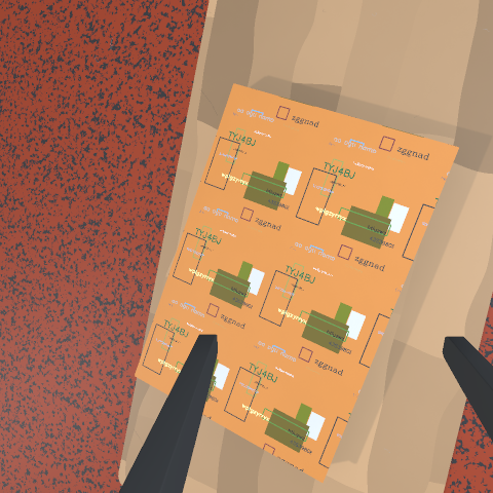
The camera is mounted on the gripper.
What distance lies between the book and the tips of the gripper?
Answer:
Looks like 8.2 centimeters.
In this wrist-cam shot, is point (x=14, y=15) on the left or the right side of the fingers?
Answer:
I'd say left.
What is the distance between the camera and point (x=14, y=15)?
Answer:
Roughly 31.0 centimeters from the viewpoint.
